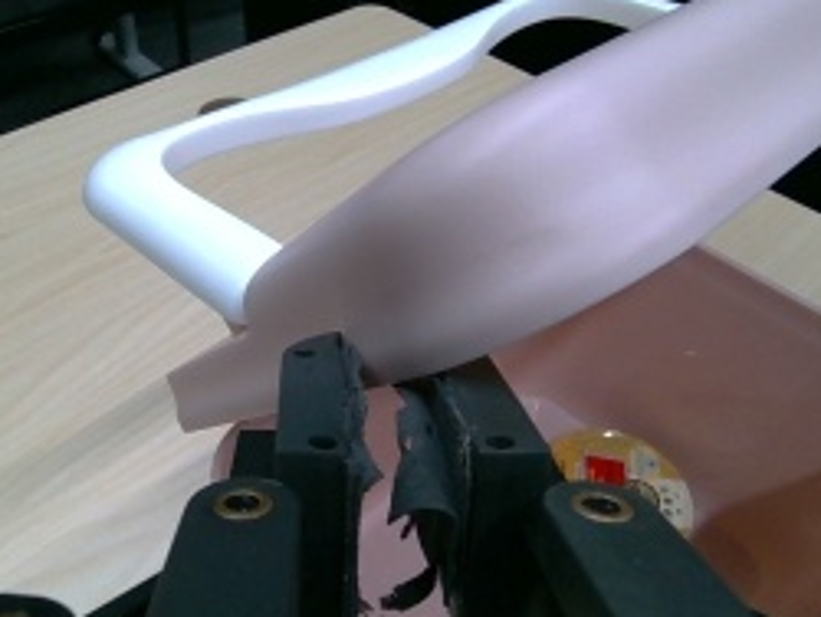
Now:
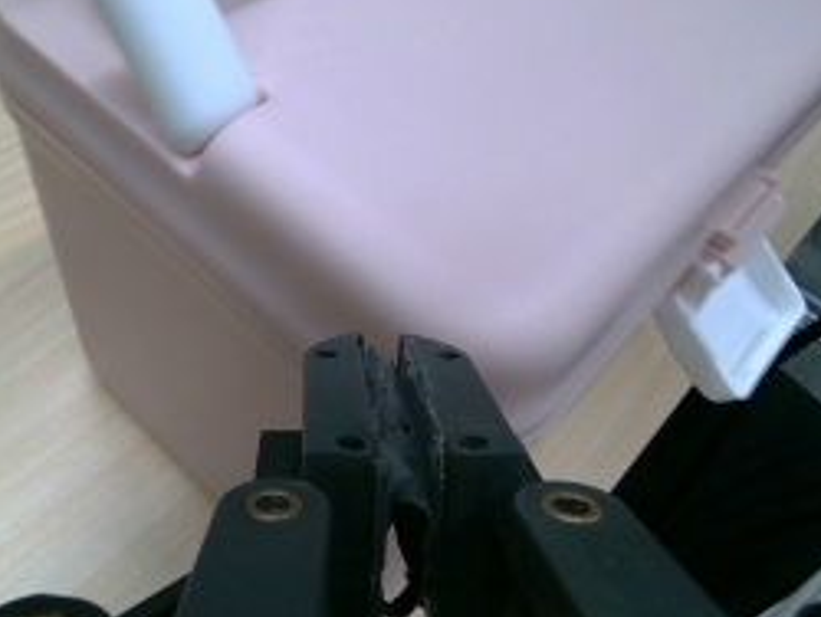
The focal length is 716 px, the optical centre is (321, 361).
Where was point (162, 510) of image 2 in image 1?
out of view
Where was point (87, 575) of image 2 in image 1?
out of view
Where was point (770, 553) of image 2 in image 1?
out of view
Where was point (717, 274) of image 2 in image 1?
out of view
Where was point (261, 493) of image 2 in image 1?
on the gripper
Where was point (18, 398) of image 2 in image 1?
out of view
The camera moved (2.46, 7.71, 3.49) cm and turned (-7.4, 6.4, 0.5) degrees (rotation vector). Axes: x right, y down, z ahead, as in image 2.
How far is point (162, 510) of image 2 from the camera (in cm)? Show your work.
In image 1: out of view, so can't triangulate
Estimated depth ≈ 24.5 cm
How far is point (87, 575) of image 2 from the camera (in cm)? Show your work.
In image 1: out of view, so can't triangulate
Estimated depth ≈ 22.9 cm
